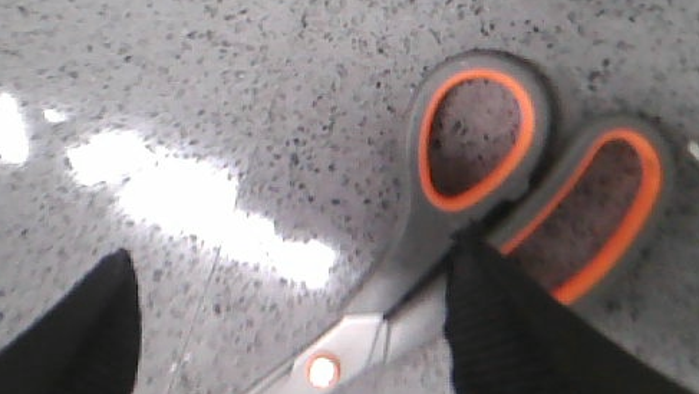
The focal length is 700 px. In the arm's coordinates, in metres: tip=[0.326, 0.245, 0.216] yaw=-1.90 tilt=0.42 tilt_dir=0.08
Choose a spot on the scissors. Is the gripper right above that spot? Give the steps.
Scissors: at (395, 314)
Where the gripper would land: (358, 215)
Offset right in the picture ~ 0.011 m
Offset up in the picture ~ -0.029 m
Picture right, in the arm's axes = (cos(yaw), sin(yaw)) = (cos(-1.90), sin(-1.90)) = (-0.323, -0.946)
Picture up, in the arm's axes = (-sin(yaw), cos(yaw)) = (0.946, -0.323)
Move = offset right * picture right + offset up * picture up = 0.011 * (-0.323, -0.946) + (-0.029) * (0.946, -0.323) = (-0.031, -0.001) m
Target = tip + move = (0.326, 0.245) + (-0.031, -0.001) = (0.295, 0.244) m
Distance to move = sqrt((-0.031)**2 + (-0.001)**2) = 0.031 m
Lined up (within 0.02 m)? 0.031 >= 0.02, so no
